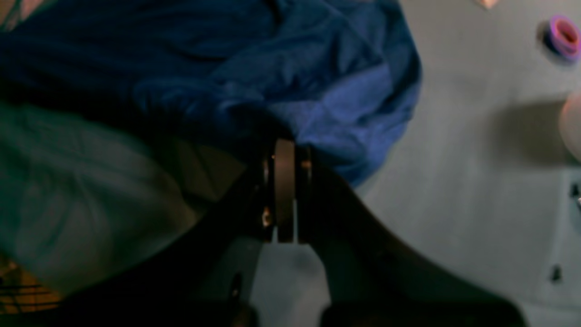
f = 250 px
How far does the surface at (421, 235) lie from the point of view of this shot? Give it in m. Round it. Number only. 0.24
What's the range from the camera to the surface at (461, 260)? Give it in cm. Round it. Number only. 23
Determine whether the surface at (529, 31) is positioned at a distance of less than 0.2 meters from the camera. No.
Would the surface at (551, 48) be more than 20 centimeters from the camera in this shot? Yes.
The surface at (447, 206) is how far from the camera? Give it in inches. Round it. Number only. 10
